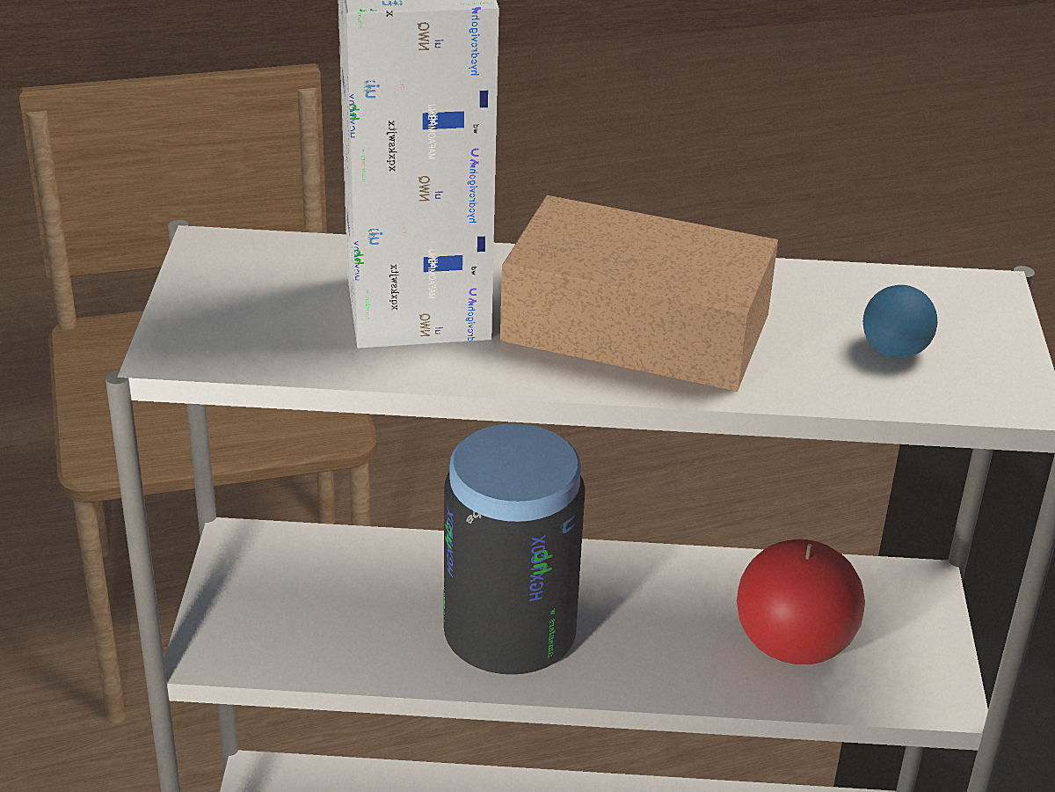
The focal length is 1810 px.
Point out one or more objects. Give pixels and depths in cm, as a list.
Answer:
- box (638, 291): 94.2 cm
- jar (512, 548): 103.4 cm

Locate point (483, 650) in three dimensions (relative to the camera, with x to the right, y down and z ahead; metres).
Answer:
(-0.026, 0.153, 1.086)

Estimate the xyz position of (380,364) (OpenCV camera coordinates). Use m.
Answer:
(-0.079, -0.017, 0.968)

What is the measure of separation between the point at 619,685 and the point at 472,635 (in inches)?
3.75

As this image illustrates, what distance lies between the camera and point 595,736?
8.928 ft

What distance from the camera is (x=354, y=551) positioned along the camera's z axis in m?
1.188

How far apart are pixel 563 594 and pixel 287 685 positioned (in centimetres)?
17.6

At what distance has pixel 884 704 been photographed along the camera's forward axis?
1092mm

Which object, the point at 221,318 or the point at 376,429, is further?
the point at 376,429

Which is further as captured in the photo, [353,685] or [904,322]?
[353,685]

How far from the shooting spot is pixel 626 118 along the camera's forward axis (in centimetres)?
430.3

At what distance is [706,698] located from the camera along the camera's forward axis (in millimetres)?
1091

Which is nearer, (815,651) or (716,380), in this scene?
(716,380)

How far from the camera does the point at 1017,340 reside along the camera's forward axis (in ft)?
3.299

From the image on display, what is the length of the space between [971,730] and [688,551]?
0.221 meters

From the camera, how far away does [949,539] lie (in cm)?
140.6

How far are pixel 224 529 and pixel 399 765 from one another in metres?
0.254

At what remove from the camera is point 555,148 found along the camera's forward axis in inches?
164.39
